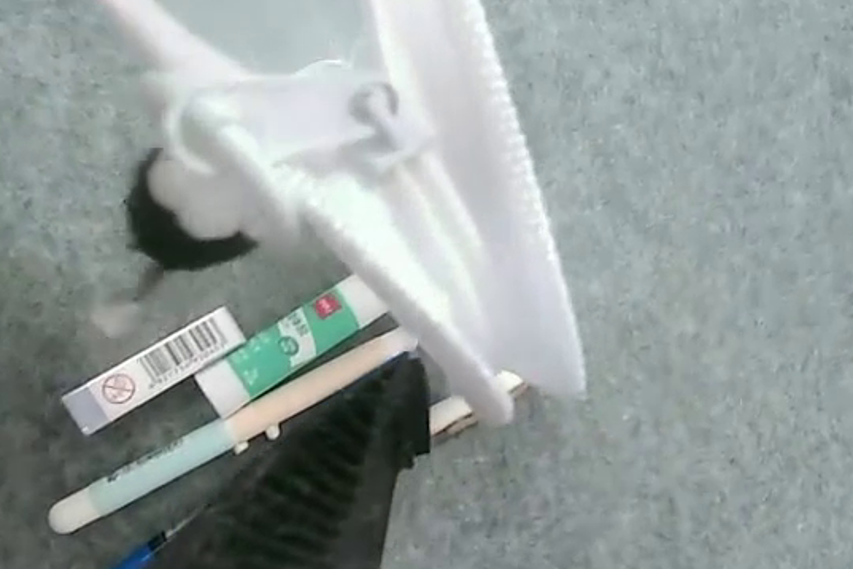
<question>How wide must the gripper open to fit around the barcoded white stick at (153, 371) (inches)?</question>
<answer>approximately 0.6 in</answer>
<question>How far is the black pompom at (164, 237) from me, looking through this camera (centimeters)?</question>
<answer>approximately 26.2 cm</answer>
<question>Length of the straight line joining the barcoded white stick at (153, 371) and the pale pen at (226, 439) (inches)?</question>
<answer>approximately 1.4 in</answer>
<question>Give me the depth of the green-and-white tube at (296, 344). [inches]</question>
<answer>approximately 10.4 in</answer>
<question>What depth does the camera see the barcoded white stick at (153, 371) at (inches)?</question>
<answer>approximately 9.6 in</answer>
